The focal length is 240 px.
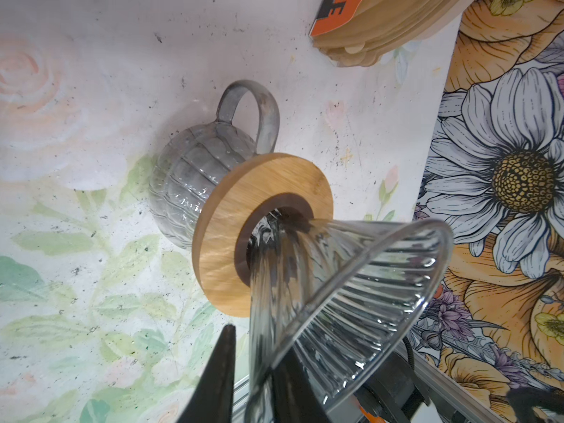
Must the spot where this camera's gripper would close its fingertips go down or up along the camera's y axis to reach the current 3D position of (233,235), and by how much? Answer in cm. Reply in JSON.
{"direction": "up", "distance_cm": 3.6}

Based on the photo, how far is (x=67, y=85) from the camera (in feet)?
0.45

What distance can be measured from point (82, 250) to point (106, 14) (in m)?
0.16

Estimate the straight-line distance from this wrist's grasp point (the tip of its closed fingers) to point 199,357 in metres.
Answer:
0.24

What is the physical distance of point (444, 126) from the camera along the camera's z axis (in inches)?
20.94

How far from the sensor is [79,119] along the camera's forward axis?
0.14m

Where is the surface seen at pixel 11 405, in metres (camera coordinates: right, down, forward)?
(-0.220, 0.148, 0.173)

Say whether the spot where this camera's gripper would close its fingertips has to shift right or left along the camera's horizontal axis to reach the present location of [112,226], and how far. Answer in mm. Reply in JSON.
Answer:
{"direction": "left", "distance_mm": 126}

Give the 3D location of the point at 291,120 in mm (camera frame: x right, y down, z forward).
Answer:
(8, -94, 259)

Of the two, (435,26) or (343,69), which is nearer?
(435,26)

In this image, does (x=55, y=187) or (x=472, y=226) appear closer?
(x=55, y=187)

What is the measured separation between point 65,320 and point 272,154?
213 millimetres

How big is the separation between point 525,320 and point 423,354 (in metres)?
0.27

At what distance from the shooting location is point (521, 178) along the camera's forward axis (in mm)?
472

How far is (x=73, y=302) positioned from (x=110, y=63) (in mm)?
177

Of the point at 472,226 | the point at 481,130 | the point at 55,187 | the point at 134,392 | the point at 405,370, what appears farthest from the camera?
the point at 472,226

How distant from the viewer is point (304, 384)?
0.07 metres

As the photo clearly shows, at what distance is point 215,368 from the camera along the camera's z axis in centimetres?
7.1

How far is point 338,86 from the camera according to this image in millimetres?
287

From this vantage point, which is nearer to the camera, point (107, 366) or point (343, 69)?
point (107, 366)

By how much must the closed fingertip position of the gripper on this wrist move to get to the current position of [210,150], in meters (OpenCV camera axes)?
(-0.038, -0.088, 0.065)

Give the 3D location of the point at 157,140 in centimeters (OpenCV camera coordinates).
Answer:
(-10.1, -5.4, 18.0)

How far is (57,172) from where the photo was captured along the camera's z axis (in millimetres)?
146

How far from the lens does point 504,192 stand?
494 mm

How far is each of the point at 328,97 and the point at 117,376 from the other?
0.36 metres

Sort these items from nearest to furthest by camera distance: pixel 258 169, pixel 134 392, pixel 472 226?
1. pixel 258 169
2. pixel 134 392
3. pixel 472 226

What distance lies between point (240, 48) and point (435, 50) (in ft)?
1.15
